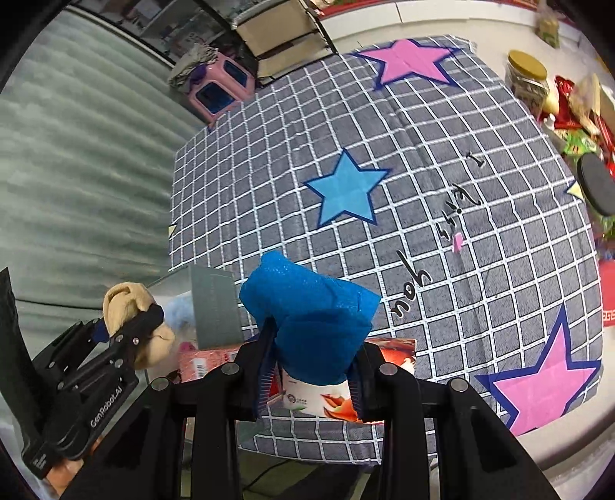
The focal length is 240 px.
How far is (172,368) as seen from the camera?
39.5cm

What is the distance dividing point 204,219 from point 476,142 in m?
0.510

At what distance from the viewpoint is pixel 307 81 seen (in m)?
0.389

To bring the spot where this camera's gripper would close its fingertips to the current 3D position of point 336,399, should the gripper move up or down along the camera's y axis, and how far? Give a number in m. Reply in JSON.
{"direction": "down", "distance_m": 0.111}

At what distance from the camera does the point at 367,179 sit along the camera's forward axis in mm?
317

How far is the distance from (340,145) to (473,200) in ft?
0.709

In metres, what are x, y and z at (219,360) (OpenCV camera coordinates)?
(-0.084, 0.092, 0.195)

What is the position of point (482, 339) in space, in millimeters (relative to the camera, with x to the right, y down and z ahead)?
(208, 93, 218)

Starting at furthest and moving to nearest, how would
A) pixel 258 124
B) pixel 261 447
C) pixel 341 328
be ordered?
pixel 258 124 → pixel 261 447 → pixel 341 328

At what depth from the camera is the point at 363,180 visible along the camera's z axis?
32.0 centimetres

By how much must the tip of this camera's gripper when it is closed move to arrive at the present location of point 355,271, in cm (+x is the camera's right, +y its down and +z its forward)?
(5.8, -2.4, 17.5)

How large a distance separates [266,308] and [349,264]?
0.704 ft

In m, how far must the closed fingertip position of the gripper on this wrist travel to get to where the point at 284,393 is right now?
0.177

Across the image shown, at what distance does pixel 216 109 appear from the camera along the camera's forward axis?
1191 mm

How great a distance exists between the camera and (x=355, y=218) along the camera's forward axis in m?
0.317

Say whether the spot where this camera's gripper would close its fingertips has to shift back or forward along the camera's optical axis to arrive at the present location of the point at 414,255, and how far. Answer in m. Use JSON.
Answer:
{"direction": "forward", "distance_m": 0.145}

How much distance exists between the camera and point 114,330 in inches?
4.94

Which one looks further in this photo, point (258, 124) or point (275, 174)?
point (258, 124)

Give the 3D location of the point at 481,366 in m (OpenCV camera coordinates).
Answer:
(0.209, 0.127, 0.211)

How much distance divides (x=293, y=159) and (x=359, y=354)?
0.357 m

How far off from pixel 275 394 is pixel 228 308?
161mm

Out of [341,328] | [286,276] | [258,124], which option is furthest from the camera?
[258,124]

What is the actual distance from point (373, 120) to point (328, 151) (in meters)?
0.094

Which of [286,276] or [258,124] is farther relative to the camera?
[258,124]

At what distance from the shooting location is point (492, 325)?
217 millimetres

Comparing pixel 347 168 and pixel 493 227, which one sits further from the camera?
pixel 347 168

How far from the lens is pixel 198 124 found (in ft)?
4.139
